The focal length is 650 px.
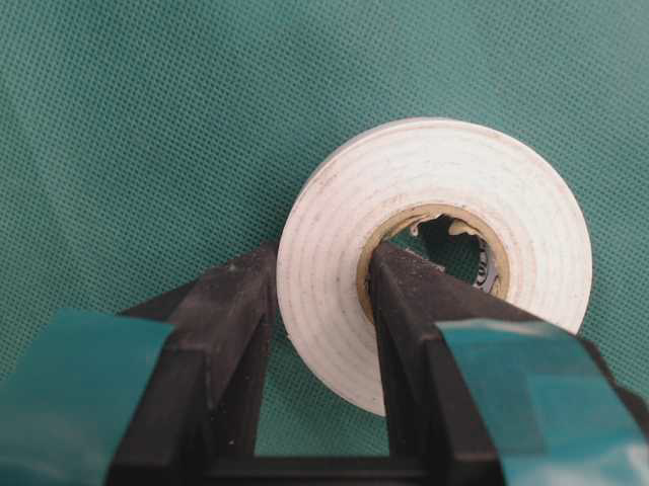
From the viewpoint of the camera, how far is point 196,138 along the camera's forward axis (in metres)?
0.166

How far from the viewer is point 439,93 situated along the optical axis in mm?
163

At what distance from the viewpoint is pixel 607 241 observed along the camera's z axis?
0.559ft

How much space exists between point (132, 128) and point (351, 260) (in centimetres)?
6.9

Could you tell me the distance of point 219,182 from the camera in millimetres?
169

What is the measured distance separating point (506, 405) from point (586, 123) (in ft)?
0.376

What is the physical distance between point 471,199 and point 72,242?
0.105 meters

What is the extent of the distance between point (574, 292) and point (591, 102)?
0.171ft

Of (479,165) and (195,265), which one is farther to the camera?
(195,265)

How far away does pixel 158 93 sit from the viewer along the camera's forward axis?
0.538ft

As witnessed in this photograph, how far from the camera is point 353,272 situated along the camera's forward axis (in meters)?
0.142

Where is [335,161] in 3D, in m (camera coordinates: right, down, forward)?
(0.004, -0.016, 0.136)

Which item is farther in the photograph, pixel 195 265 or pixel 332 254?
pixel 195 265

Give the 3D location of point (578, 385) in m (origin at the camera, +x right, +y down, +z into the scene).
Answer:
(0.030, 0.017, 0.073)

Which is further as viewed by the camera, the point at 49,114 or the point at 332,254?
the point at 49,114

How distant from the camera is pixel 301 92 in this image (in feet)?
0.535

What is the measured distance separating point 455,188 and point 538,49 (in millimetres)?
50

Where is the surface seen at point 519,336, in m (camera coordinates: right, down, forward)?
(0.026, 0.013, 0.083)

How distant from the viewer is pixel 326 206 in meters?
0.138

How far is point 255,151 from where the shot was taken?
0.167 m

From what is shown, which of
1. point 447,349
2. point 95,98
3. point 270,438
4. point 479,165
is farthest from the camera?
point 270,438

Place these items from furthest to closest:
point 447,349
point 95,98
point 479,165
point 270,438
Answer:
point 270,438 → point 95,98 → point 479,165 → point 447,349

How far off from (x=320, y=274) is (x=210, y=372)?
63 mm
